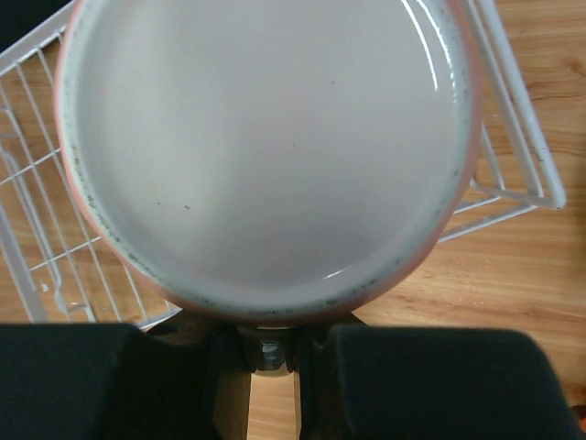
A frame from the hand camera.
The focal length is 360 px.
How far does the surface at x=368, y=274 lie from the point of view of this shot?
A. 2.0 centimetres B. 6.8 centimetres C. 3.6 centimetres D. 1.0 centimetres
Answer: B.
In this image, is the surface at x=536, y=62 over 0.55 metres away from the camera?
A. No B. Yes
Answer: A.
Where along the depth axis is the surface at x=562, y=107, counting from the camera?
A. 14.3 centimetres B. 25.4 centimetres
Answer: B.
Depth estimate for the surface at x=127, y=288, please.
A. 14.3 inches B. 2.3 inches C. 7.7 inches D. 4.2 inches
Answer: A.
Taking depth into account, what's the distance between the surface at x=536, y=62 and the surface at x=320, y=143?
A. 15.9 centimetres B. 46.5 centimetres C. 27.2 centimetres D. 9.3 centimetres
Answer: C.
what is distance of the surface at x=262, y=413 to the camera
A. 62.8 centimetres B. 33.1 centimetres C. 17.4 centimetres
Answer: B.
